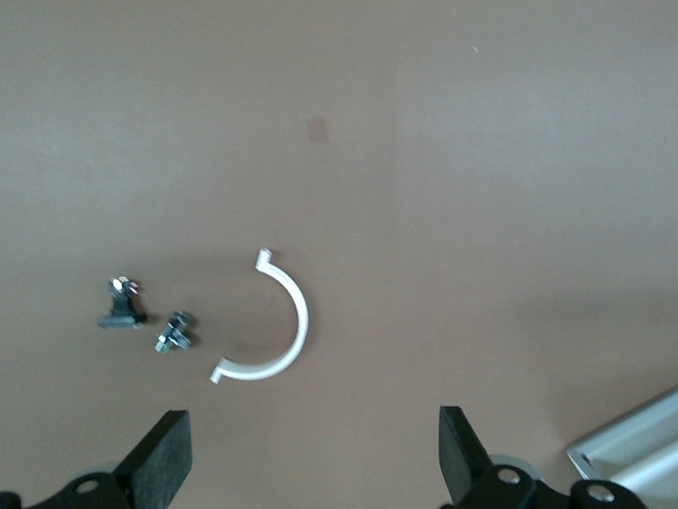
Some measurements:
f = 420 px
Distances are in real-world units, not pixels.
- Tell me how far it is between the spot at column 125, row 119 and the spot at column 307, row 274. Round it.
- 30cm
- Could you figure out which of the spot at column 143, row 244 and the spot at column 457, row 445 is farther away?
- the spot at column 143, row 244
- Which is more close to camera, the spot at column 508, row 332 or the spot at column 136, row 475?
- the spot at column 136, row 475
- Is the spot at column 307, row 274 less than 30cm out from the lens?
- no
- Give an estimate of the distance between the spot at column 136, row 475 and the spot at column 508, row 332. Round it.
- 54cm
- Distance from camera to the spot at column 319, row 256: does it exceed 120cm?
- no
- Camera-to-spot at column 125, row 119 range? Round it.
- 54cm
- Quick check: how far is the spot at column 143, row 244 from the spot at column 457, row 445? Round it.
- 54cm
